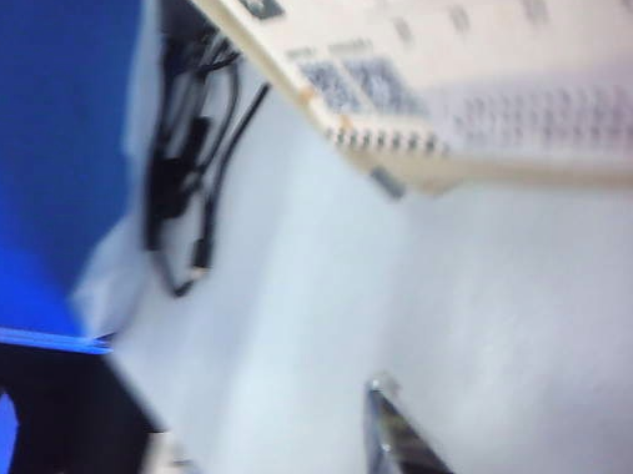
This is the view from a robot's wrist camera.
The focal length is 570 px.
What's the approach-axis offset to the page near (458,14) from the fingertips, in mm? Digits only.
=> 34
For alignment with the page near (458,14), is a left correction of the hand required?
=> no
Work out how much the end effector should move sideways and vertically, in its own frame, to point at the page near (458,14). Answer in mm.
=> right by 45 / up by 54
